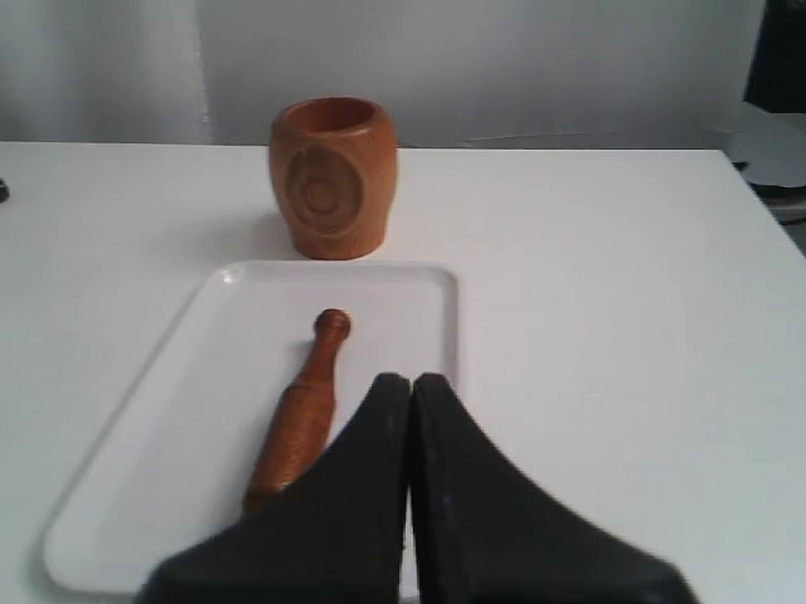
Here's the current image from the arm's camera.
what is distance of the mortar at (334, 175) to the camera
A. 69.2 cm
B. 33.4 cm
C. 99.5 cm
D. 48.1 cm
D
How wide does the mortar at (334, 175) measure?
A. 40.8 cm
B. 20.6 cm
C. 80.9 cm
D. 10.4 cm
D
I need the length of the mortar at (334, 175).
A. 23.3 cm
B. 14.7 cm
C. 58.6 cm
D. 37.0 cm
B
